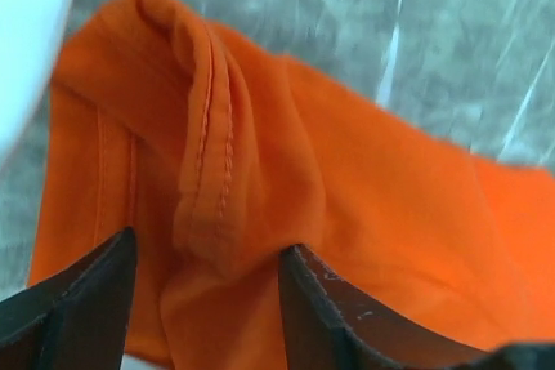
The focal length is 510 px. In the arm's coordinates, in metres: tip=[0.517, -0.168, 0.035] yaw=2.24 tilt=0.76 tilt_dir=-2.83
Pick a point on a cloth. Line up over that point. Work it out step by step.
Cloth: pixel (195, 137)
Going straight down, the gripper lands at: (206, 245)
Gap right in the image ≈ -0.005 m
Gap up in the image ≈ 0.033 m
Image right, in the arm's axes = (cos(yaw), sin(yaw)) = (cos(2.24), sin(2.24)) = (-0.620, 0.784)
Image up, in the arm's axes = (-sin(yaw), cos(yaw)) = (-0.784, -0.620)
Move = gap right × image right + gap up × image up = -0.005 × (-0.620, 0.784) + 0.033 × (-0.784, -0.620) = (-0.023, -0.024) m
Target = tip + move = (0.517, -0.168) + (-0.023, -0.024) = (0.494, -0.192) m
Length of the move = √((-0.023)² + (-0.024)²) = 0.033 m
Already lined up (within 0.02 m)? 0.033 ≥ 0.02, so no
